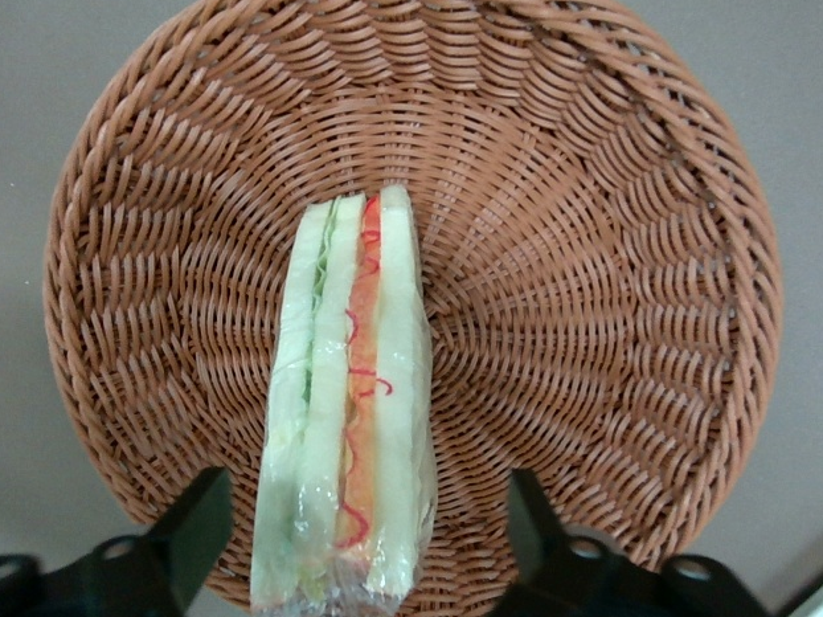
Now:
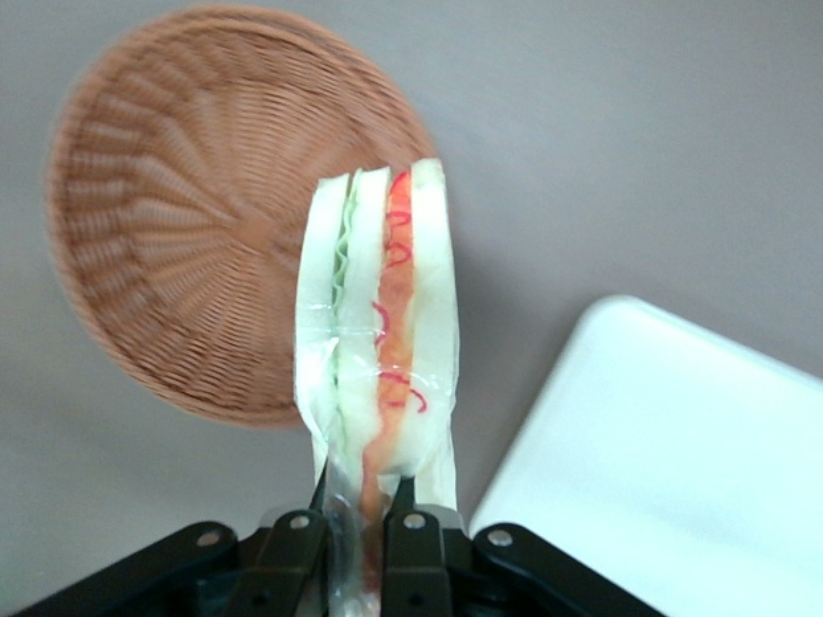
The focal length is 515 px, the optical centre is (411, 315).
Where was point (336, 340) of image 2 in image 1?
moved
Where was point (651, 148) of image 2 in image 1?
out of view
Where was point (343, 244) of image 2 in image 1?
moved
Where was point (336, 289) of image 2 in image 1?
moved
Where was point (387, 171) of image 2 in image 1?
moved
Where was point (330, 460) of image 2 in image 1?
moved
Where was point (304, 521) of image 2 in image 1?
on the gripper
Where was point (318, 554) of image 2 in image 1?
on the gripper
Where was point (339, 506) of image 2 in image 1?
on the gripper
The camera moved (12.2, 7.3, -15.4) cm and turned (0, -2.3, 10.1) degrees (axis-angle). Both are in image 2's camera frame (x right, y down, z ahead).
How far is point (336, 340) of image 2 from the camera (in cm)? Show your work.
Match in image 1: it moved, so can't triangulate
Depth by eye ≈ 14.5 cm
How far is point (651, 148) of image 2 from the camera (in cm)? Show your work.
Match in image 1: out of view, so can't triangulate
Depth by eye ≈ 37.2 cm
